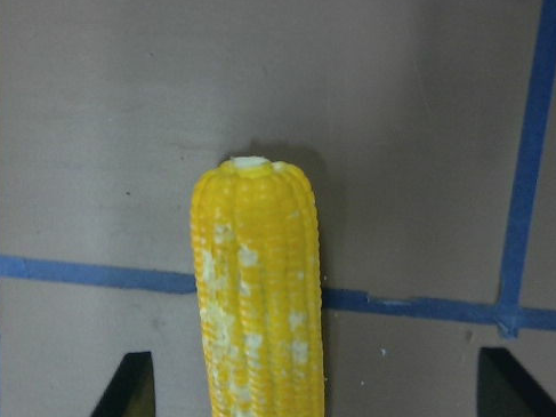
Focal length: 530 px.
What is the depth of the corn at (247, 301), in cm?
20.1
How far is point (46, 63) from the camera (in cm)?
22.1
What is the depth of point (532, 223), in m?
0.222
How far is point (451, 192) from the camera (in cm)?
22.2
